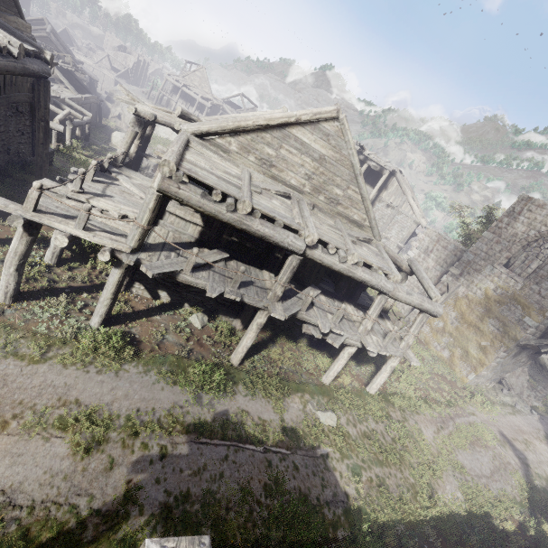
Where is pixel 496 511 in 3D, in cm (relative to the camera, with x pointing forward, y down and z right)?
(1072, 893, 840)

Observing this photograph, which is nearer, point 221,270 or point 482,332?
point 221,270

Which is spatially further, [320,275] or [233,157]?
[320,275]

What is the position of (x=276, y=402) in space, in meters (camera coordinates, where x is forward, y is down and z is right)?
(9.82, 4.39, 0.10)

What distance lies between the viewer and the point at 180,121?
12.9 m

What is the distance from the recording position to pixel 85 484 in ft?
18.4

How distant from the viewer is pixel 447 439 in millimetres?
12824

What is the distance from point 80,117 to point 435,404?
3590 centimetres

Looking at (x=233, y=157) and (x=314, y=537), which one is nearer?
(x=314, y=537)

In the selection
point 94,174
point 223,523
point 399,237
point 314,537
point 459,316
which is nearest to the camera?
point 223,523

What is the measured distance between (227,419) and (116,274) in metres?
5.21

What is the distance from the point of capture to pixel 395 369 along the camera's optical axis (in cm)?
1593

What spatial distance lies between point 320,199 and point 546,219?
15612 mm

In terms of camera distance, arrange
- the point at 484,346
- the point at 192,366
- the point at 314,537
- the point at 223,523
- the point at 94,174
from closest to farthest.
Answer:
the point at 223,523
the point at 314,537
the point at 192,366
the point at 94,174
the point at 484,346

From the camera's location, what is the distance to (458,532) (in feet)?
30.5

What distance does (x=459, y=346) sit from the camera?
1928cm

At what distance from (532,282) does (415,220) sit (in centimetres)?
1409

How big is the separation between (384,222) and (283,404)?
26.3 m

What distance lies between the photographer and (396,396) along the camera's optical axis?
13.9 metres

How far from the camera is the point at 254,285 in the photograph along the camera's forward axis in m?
10.0

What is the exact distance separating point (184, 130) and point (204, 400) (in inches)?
327

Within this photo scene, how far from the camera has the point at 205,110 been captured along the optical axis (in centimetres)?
4318

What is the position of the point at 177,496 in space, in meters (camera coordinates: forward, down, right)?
(6.20, 4.82, -2.09)
